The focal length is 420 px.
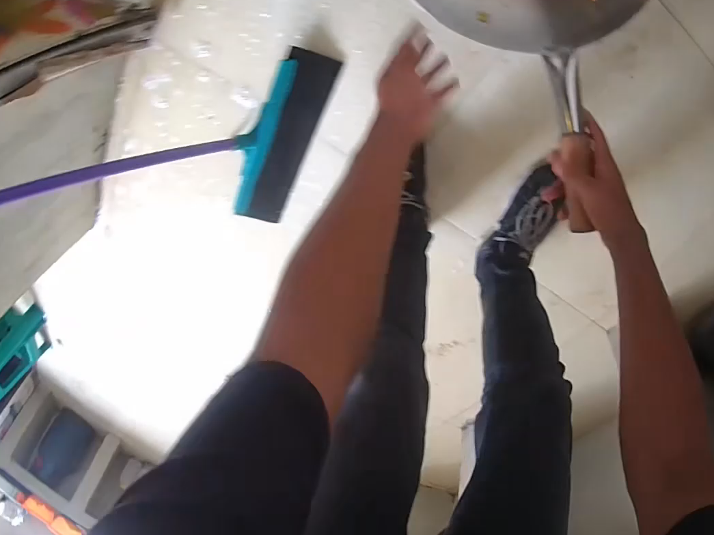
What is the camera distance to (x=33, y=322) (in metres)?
1.542

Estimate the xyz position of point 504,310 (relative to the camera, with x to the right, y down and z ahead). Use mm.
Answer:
(218, 67, 596)

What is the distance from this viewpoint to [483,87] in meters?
0.649

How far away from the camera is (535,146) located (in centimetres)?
68.2

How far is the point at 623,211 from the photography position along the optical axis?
379mm

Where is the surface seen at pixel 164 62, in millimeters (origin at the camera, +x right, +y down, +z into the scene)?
(-404, -411, 722)

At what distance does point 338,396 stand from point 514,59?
1.997 feet

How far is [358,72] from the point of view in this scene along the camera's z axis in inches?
26.40

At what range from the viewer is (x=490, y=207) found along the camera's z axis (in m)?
0.782

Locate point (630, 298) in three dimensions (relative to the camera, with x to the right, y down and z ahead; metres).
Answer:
(0.269, 0.037, 0.351)

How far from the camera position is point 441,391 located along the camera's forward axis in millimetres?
1131

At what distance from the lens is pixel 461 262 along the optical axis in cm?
87.1

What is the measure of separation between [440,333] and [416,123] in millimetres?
714

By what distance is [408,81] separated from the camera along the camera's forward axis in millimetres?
422
